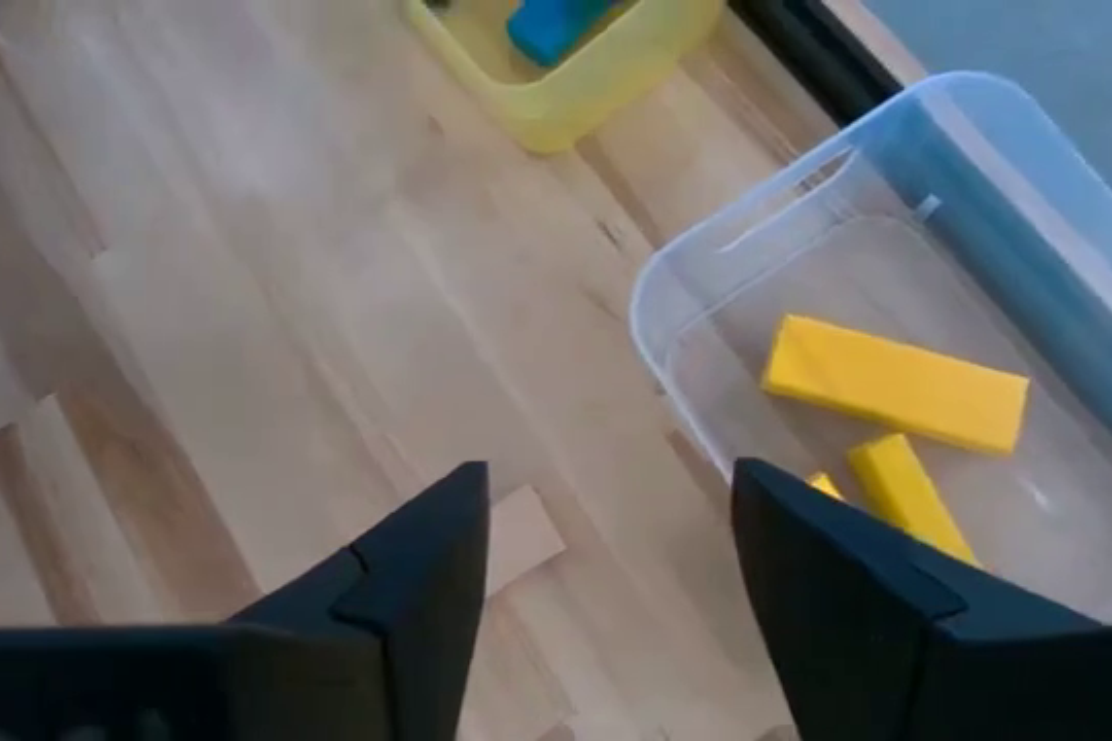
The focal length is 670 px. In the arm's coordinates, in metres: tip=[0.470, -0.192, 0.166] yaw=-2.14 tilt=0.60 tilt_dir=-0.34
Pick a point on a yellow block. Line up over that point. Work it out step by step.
Yellow block: at (942, 398)
Spot straight below the gripper: (642, 507)
Error right in the image ≈ 0.111 m
Error up in the image ≈ 0.039 m
Image right, in the arm's axes = (cos(yaw), sin(yaw)) = (cos(-2.14), sin(-2.14)) = (-0.539, -0.842)
Image up, in the arm's axes = (-sin(yaw), cos(yaw)) = (0.842, -0.539)
Move = error right * image right + error up * image up = 0.111 * (-0.539, -0.842) + 0.039 * (0.842, -0.539) = (-0.027, -0.114) m
Target = tip + move = (0.470, -0.192) + (-0.027, -0.114) = (0.443, -0.306) m
Length of the move = sqrt((-0.027)^2 + (-0.114)^2) = 0.117 m
Already lined up (within 0.02 m)? 0.117 >= 0.02, so no
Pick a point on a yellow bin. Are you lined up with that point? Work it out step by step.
Yellow bin: at (548, 103)
Spot straight below the gripper: (642, 507)
Error right in the image ≈ -0.032 m
Error up in the image ≈ 0.153 m
Image right, in the arm's axes = (cos(yaw), sin(yaw)) = (cos(-2.14), sin(-2.14)) = (-0.539, -0.842)
Image up, in the arm's axes = (-sin(yaw), cos(yaw)) = (0.842, -0.539)
Move = error right * image right + error up * image up = -0.032 * (-0.539, -0.842) + 0.153 * (0.842, -0.539) = (0.146, -0.056) m
Target = tip + move = (0.470, -0.192) + (0.146, -0.056) = (0.616, -0.248) m
Length of the move = sqrt(0.146^2 + (-0.056)^2) = 0.156 m
Lined up (within 0.02 m)? 0.156 >= 0.02, so no
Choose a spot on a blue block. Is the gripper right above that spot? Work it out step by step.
Blue block: at (534, 31)
Spot straight below the gripper: (642, 507)
Error right in the image ≈ -0.042 m
Error up in the image ≈ 0.210 m
Image right, in the arm's axes = (cos(yaw), sin(yaw)) = (cos(-2.14), sin(-2.14)) = (-0.539, -0.842)
Image up, in the arm's axes = (-sin(yaw), cos(yaw)) = (0.842, -0.539)
Move = error right * image right + error up * image up = -0.042 * (-0.539, -0.842) + 0.210 * (0.842, -0.539) = (0.199, -0.078) m
Target = tip + move = (0.470, -0.192) + (0.199, -0.078) = (0.669, -0.270) m
Length of the move = sqrt(0.199^2 + (-0.078)^2) = 0.214 m
Lined up (within 0.02 m)? 0.214 >= 0.02, so no
